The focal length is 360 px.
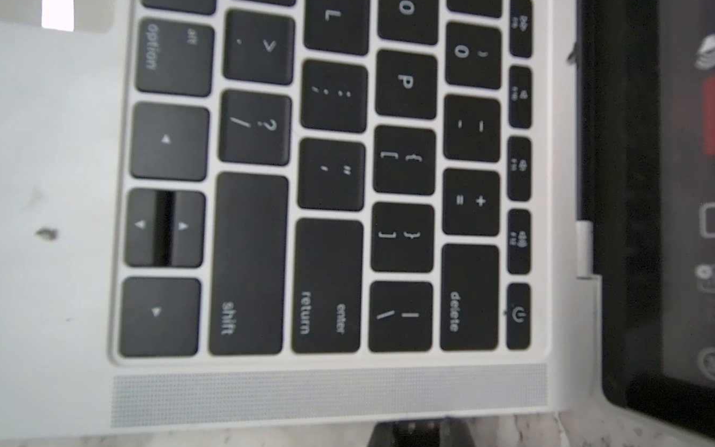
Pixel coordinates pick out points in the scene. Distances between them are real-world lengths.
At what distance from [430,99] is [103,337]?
0.305ft

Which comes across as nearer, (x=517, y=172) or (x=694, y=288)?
(x=694, y=288)

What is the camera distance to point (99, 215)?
89 mm

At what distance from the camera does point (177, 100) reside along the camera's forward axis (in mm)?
92

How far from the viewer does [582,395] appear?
0.090 metres

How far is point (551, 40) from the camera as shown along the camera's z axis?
0.322 ft

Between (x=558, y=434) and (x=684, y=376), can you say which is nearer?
(x=684, y=376)

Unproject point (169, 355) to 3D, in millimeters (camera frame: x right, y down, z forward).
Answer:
(-42, 28, 87)

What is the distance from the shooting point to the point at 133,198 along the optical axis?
9.0 cm

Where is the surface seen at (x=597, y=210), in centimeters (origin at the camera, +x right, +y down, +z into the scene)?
(6.9, -0.4, 9.4)

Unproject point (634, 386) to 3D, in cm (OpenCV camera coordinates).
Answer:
(7.2, 3.9, 8.2)

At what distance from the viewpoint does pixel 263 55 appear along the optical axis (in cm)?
9.4

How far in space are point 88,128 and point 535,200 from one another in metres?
0.110

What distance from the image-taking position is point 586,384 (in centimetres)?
9.0

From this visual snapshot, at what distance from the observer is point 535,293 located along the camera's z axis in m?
0.093

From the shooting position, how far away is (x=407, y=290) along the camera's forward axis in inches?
3.60

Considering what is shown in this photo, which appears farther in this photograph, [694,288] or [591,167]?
[591,167]

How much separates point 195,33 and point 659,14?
0.113 m

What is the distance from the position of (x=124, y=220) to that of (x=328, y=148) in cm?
4.8

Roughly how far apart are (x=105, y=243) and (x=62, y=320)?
0.057ft

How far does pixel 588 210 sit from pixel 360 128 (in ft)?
0.223
